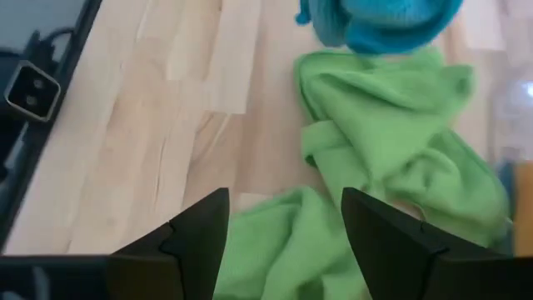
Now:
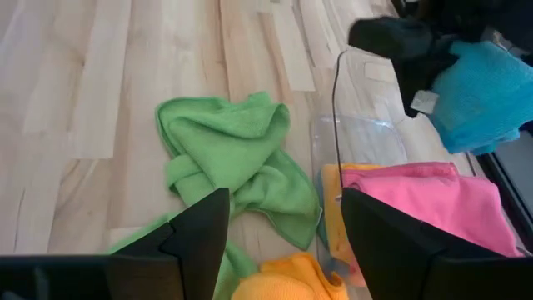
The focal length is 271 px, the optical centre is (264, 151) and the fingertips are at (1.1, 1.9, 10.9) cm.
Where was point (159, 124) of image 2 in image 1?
[298, 81]
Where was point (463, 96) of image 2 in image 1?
out of view
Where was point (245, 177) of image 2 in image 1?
[404, 158]
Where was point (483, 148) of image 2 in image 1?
out of view
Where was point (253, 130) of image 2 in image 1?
[420, 99]
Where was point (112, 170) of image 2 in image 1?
[245, 128]
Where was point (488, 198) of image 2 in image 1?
out of view
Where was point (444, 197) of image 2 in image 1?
out of view
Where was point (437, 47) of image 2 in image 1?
out of view
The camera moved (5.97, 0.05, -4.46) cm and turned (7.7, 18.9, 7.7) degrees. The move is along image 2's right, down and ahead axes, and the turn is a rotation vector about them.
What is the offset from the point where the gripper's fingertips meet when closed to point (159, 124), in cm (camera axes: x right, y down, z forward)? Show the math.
Same point in image 1: (298, 81)
Lens distortion: small
Without the rotation = (298, 81) rotated by (-7.7, -18.9, -7.7) degrees = (201, 120)
Parallax in x = 201 - 159 = 42 px
Pixels from centre = 201 - 264 = -63 px
Depth = (focal length × move right - pixels from centre × move ahead) / parallax = (271 × 5.97 - (-63) × (-4.46)) / 42 = (1617.87 - 280.98) / 42 = 1336.89 / 42 = 31.8 cm
Right of the camera = (x - centre x) × depth / focal length = (159 - 264) × 31.8 / 271 = -12.3 cm
Down from the camera = (y - centre y) × depth / focal length = (124 - 151) × 31.8 / 271 = -3.2 cm
Offset = (right, down, depth) - fingertips = (-12.3, -3.2, 31.8) - (1.1, 1.9, 10.9) = (-13.4, -5.1, 20.9) cm
Between the fingers? no
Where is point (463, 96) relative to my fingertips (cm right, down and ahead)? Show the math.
Same point in image 1: out of view, so can't triangulate
Depth ≈ 21.8 cm
Right of the camera ≈ 16.3 cm
Down from the camera ≈ -4.5 cm
Offset = (right, down, depth) - fingertips = (16.3, -4.5, 21.8) - (1.1, 1.9, 10.9) = (15.2, -6.4, 10.9) cm
Between the fingers? no
